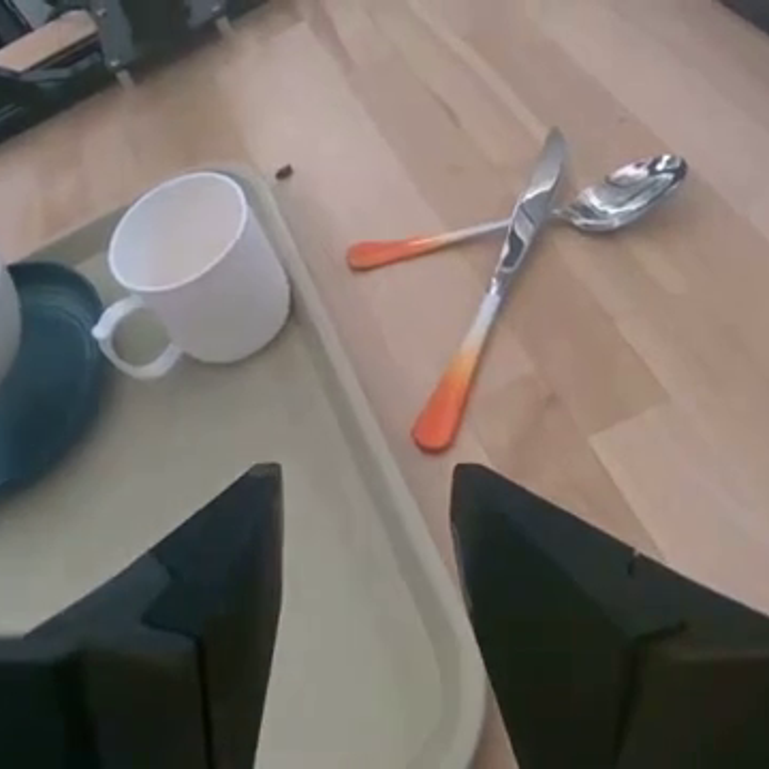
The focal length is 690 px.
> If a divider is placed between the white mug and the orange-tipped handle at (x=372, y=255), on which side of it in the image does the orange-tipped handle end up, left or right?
right
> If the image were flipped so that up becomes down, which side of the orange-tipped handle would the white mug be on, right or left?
left
